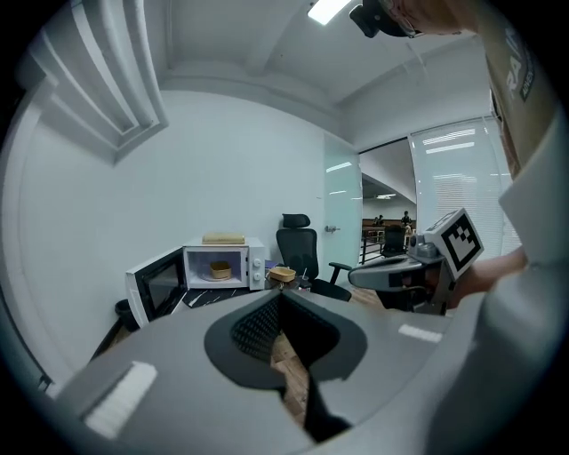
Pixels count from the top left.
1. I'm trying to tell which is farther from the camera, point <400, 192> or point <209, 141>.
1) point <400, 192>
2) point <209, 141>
1) point <400, 192>
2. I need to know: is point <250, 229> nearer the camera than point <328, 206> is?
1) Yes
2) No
1) Yes
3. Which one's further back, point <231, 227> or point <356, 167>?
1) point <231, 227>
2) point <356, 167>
2) point <356, 167>
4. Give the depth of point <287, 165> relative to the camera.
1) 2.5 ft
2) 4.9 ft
2) 4.9 ft
